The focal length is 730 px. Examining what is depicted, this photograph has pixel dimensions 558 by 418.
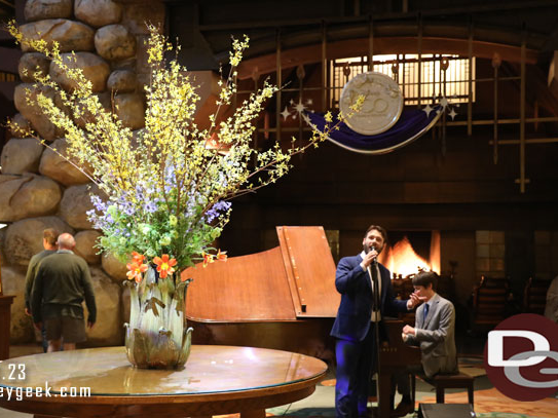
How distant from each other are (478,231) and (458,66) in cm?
266

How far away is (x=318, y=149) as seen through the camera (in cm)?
1179

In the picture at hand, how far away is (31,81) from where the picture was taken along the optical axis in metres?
9.14

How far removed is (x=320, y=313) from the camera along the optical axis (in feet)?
17.0

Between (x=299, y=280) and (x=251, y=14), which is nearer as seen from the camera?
(x=299, y=280)

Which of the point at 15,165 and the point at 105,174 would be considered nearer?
the point at 105,174

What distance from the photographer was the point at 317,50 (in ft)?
29.3

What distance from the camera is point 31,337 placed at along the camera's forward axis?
8.86m

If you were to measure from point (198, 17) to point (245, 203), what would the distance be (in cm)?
382

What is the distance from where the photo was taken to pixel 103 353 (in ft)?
11.6

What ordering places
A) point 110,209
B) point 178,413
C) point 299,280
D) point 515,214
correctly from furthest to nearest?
point 515,214 > point 299,280 > point 110,209 > point 178,413

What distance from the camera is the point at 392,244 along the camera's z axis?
40.2ft

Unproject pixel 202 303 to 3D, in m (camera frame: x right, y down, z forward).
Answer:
(-0.57, 0.71, 5.53)

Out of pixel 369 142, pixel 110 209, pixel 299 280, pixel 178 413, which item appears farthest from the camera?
pixel 369 142

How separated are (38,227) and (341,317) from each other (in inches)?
209

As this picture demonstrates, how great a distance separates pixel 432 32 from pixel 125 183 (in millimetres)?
6121

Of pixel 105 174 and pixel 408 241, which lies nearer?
pixel 105 174

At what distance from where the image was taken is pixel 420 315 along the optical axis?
198 inches

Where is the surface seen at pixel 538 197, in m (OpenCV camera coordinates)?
(3.98, -0.17, 11.29)

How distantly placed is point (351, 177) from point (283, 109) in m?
1.57

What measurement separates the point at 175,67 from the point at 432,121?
5.21 meters

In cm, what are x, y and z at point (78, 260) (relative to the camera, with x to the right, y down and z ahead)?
(-162, 42, 591)

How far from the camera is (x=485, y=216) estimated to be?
458 inches
